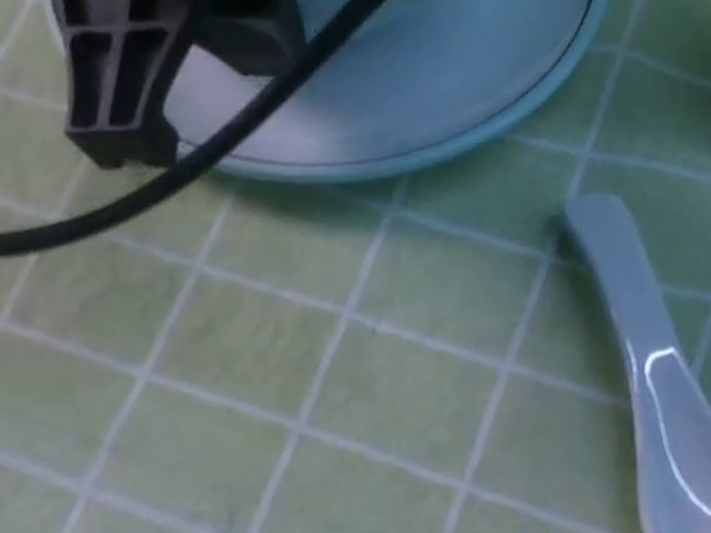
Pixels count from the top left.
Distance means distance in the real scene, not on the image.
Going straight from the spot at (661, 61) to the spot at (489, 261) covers 10 cm.
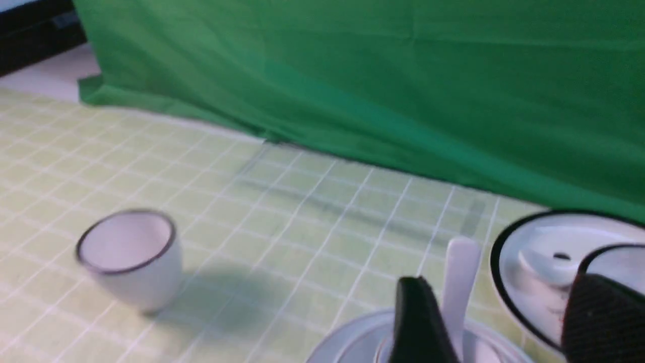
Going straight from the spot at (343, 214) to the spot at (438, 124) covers 14 cm.
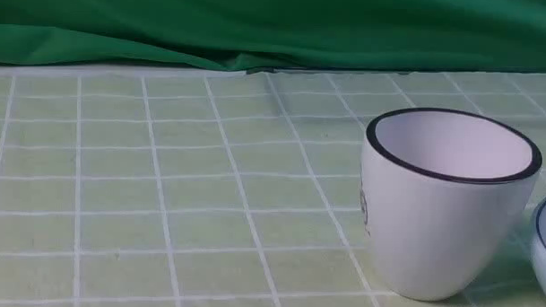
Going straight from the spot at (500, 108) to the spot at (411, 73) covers 8 cm.
